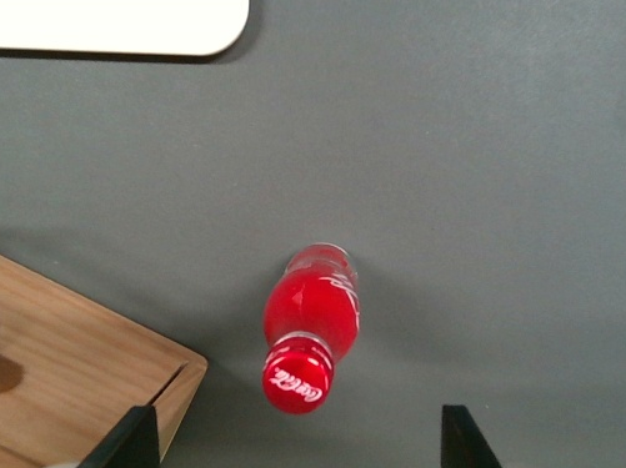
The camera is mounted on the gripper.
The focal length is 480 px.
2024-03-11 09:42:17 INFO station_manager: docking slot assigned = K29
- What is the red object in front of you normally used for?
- Holding a drink
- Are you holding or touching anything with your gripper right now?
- No, there is nothing between your gripper's fingers.
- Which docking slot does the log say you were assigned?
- The log says the assigned docking slot is K29.
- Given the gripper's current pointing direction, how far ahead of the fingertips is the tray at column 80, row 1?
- Ignoring sideways offset, the tray at column 80, row 1 is ahead of the fingertips along the gripper's axis by 0.208 metres.
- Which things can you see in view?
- I can see a red bottle, a light wooden box-like object, part of a white object with a rounded corner, and the dark tips of the gripper on a grey surface.
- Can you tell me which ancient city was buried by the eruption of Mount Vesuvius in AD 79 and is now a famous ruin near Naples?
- Pompeii was buried by the eruption of Mount Vesuvius in AD 79.
